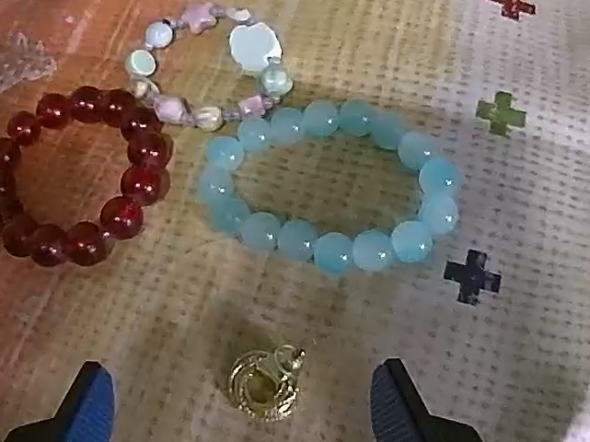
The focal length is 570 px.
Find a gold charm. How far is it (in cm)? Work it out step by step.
Location: (265, 378)
Edge pixels: (257, 418), (270, 351)
Apparent size = √((270 - 257)² + (418 - 351)²) = 68 px
Real size ≈ 1.8 cm
Distance = focal length × real size / apparent size = 570 × 1.8 / 68 = 15.1 cm
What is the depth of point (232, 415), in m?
0.145
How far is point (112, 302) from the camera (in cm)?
16.3
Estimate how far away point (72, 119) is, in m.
0.196
